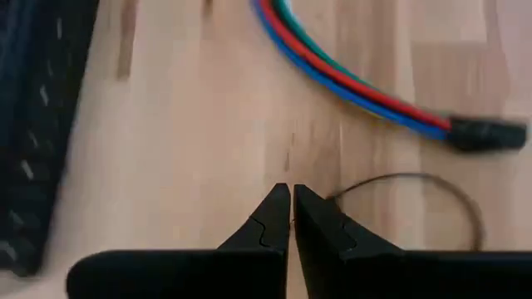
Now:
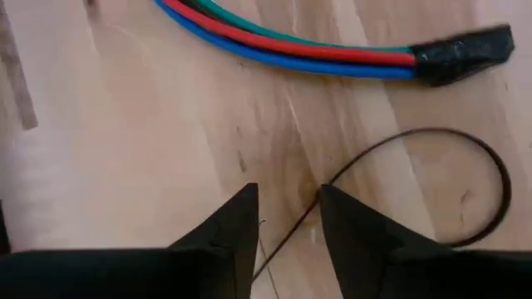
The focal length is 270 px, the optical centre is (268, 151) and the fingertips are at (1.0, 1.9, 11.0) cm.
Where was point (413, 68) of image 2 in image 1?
[447, 133]
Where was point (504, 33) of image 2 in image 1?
[522, 130]
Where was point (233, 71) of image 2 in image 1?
[302, 91]
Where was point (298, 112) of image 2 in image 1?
[345, 137]
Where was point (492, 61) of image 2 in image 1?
[508, 146]
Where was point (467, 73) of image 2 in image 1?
[485, 149]
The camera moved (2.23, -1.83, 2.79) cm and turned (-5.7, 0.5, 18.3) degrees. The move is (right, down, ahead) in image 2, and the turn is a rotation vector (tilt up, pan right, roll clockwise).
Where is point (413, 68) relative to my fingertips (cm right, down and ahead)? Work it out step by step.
Same point in image 1: (447, 133)
Lens distortion: small
With the camera's turn undone = (447, 133) rotated by (5.7, -0.5, -18.3) degrees = (428, 50)
Disparity in y = 50 - 68 = -18 px
Pixels from centre = 50 - 151 = -101 px
Depth = (focal length * move down - pixels from centre * move ahead) / disparity = (270 * (-1.83) - (-101) * 2.79) / (-18) = (-494.1 - (-281.79)) / (-18) = -212.31 / (-18) = 11.8 cm
Right of the camera = (x - centre x) * depth / focal length = (413 - 268) * 11.8 / 270 = 6.3 cm
Down from the camera = (y - centre y) * depth / focal length = (68 - 151) * 11.8 / 270 = -3.6 cm
Offset = (right, down, depth) - fingertips = (6.3, -3.6, 11.8) - (1.0, 1.9, 11.0) = (5.3, -5.5, 0.8) cm
Between the fingers? no
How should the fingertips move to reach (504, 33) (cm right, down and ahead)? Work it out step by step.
Same point in image 1: (522, 130)
Lens distortion: small, but the shift is too small to rely on once the turn is undone
Depth ≈ 11.0 cm
Right of the camera = (x - centre x) * depth / focal length = (504 - 268) * 11.0 / 270 = 9.6 cm
Down from the camera = (y - centre y) * depth / focal length = (33 - 151) * 11.0 / 270 = -4.8 cm
Offset = (right, down, depth) - fingertips = (9.6, -4.8, 11.0) - (1.0, 1.9, 11.0) = (8.6, -6.7, 0.0) cm
Between the fingers? no
